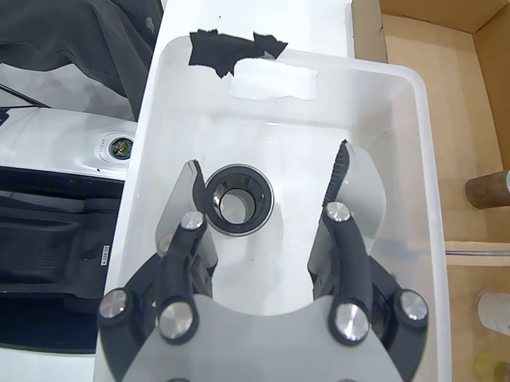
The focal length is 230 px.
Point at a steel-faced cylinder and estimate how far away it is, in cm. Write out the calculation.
Position in the image: (500, 191)
Endpoints: (498, 172), (501, 207)
Size in the image = sqrt((501 - 498)^2 + (207 - 172)^2) = 35 px
Actual size: about 3.7 cm
Depth = focal length * actual size / size in the image = 230 * 3.7 / 35 = 24.3 cm
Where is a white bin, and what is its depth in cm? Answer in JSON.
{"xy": [428, 148], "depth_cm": 16.6}
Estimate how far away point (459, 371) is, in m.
0.21
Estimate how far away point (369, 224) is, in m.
0.10
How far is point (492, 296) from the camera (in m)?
0.23
